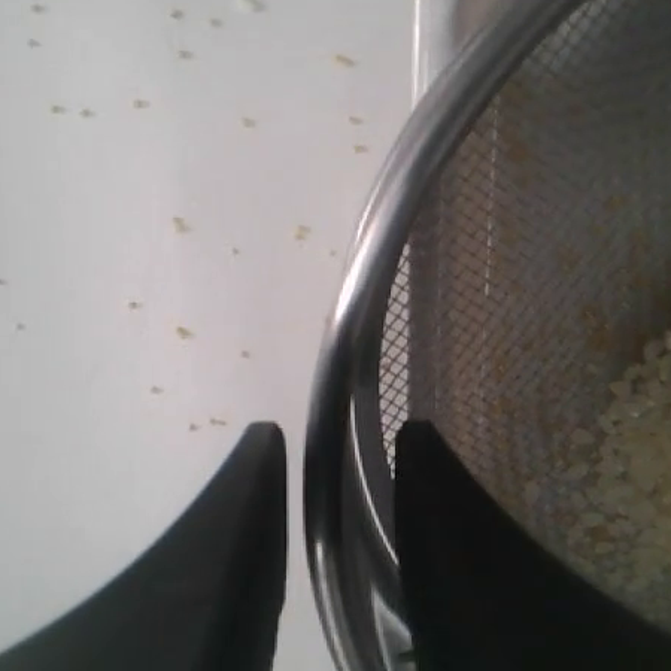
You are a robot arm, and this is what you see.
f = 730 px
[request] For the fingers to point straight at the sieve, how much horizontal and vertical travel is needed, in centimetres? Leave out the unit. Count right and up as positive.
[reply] +5.2, +4.3
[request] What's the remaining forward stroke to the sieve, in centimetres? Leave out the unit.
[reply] 4.8
